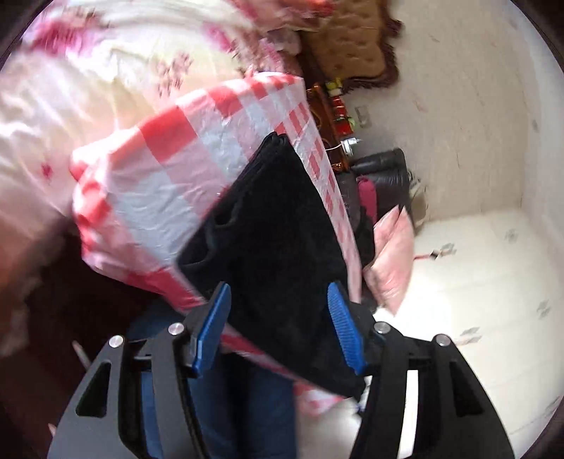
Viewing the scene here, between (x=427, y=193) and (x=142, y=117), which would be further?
(x=427, y=193)

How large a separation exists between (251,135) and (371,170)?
1.342 metres

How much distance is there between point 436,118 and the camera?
1190mm

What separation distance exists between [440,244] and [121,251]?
2.090 m

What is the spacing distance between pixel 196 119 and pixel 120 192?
110 millimetres

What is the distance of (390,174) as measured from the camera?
1.368 metres

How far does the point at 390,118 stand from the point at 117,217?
176.8cm

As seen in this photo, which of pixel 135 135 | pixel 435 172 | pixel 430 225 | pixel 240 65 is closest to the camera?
pixel 135 135

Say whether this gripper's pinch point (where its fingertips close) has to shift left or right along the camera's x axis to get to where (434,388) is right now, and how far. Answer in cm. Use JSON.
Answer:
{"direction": "right", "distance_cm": 5.1}

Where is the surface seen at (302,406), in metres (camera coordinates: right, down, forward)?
(0.068, 0.575, 0.543)

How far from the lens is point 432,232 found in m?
1.696

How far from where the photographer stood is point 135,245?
130 mm

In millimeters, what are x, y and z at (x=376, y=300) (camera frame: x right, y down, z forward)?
(651, 472, 1341)

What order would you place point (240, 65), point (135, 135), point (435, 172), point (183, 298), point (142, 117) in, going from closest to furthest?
point (135, 135) < point (183, 298) < point (142, 117) < point (240, 65) < point (435, 172)

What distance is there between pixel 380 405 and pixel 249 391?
460 mm

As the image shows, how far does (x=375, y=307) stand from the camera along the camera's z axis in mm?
1345

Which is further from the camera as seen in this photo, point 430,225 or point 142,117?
point 430,225

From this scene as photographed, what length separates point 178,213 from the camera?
0.158m

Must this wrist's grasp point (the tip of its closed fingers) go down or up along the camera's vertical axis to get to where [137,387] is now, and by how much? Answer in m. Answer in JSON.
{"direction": "down", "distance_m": 0.021}

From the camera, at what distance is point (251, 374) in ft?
1.369

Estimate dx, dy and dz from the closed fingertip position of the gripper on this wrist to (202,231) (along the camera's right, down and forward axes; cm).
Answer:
(-6.7, -3.6, 4.3)

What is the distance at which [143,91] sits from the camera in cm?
23.4

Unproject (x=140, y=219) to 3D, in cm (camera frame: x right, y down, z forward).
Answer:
(-9.9, -0.9, 12.8)

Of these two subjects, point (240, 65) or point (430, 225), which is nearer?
point (240, 65)

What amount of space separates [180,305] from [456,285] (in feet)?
5.798

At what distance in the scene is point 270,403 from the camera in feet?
1.194

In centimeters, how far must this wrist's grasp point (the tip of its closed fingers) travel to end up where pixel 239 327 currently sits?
10.0
